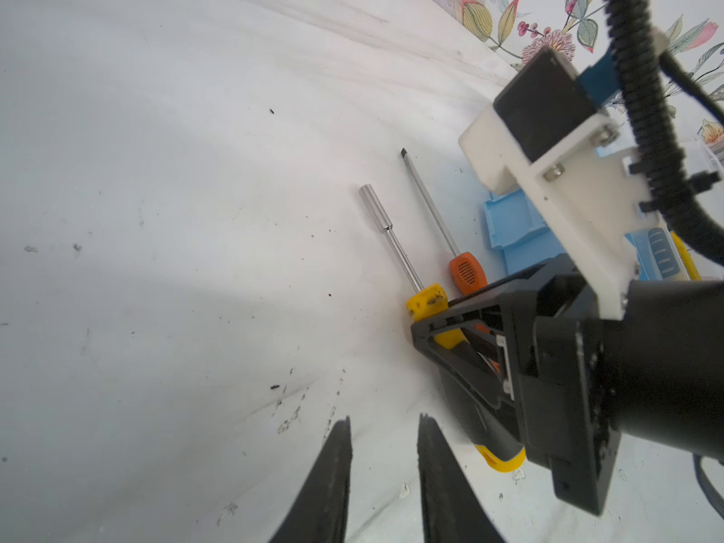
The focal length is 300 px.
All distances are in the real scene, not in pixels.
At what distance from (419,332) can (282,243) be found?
95 millimetres

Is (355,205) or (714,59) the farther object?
(714,59)

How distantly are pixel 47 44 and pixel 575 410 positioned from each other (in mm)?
277

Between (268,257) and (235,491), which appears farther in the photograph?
(268,257)

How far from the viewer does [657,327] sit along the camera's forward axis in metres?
0.093

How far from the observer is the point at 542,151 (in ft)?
0.348

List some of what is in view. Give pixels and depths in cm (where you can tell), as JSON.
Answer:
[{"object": "nut driver", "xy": [426, 304], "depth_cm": 19.4}, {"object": "screwdriver", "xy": [466, 273], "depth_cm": 22.5}, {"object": "blue tool kit case", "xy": [516, 225]}]

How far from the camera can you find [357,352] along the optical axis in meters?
0.182

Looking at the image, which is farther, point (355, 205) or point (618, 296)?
point (355, 205)

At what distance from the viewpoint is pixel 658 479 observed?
27.9 centimetres

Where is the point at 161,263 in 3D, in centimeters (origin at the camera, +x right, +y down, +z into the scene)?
(-9.4, -0.4, 15.3)

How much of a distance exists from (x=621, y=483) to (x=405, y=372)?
0.778 feet

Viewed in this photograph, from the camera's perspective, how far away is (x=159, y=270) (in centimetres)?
15.2

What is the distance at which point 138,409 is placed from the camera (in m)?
0.132

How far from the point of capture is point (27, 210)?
13.8cm

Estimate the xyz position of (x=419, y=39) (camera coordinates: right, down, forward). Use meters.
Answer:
(0.070, -0.259, 0.352)

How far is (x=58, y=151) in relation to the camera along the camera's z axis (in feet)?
0.491

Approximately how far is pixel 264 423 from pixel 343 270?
8.9 centimetres
